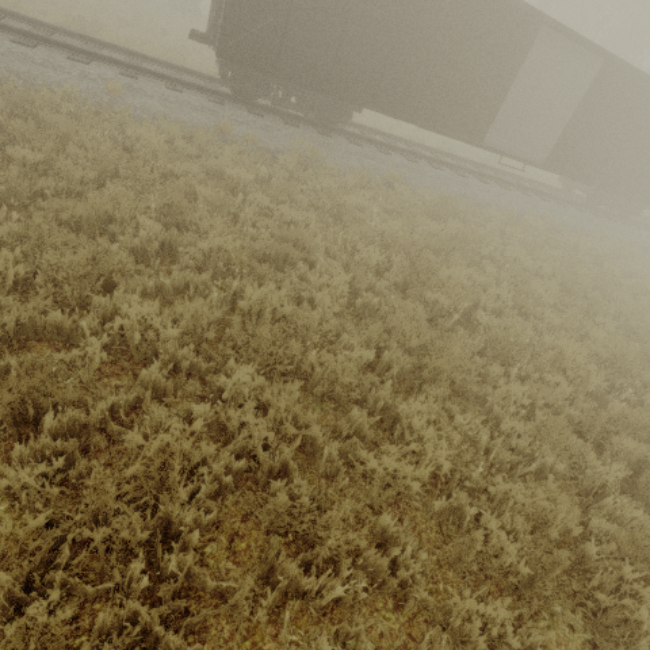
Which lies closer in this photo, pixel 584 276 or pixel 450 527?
pixel 450 527

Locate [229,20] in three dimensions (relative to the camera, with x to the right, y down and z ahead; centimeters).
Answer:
(-206, -663, 908)

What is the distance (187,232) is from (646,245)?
18433 mm

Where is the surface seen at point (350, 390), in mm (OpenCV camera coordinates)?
(302, 727, 5004)

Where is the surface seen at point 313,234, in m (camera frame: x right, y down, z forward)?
(-0.17, -1.53, 7.16)

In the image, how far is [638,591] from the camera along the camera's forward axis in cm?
367

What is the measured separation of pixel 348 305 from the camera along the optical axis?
6.69 meters

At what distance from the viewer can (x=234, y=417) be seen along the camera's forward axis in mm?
3949

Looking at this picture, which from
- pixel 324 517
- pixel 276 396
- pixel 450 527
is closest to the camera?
pixel 324 517

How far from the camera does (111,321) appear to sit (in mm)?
4420

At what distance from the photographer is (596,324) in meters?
8.92

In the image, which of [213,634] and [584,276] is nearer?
[213,634]

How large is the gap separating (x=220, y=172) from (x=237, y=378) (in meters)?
5.89

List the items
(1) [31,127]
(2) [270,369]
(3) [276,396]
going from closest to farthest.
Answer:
(3) [276,396] → (2) [270,369] → (1) [31,127]

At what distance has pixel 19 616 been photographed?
9.45ft

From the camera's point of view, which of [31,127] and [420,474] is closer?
[420,474]

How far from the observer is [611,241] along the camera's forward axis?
575 inches

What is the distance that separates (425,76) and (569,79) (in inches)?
342

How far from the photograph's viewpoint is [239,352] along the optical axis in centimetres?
478

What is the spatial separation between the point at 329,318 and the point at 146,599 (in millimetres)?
3439

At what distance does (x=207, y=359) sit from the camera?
15.4 feet

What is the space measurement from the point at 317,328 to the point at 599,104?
1353 centimetres

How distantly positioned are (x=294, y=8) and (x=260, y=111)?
272cm
